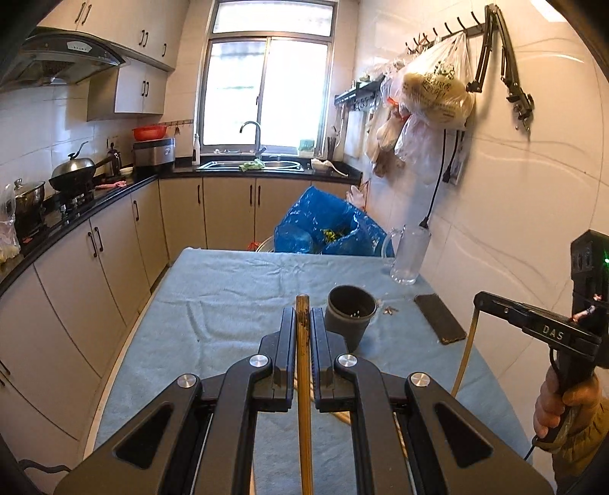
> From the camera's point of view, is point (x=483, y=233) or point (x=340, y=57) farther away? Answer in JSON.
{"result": "point (x=340, y=57)"}
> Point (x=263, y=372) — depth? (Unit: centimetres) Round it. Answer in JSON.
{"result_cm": 7}
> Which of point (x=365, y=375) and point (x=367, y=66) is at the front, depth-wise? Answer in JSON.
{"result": "point (x=365, y=375)"}
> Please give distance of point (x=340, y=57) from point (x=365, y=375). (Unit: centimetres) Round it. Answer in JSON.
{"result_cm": 228}
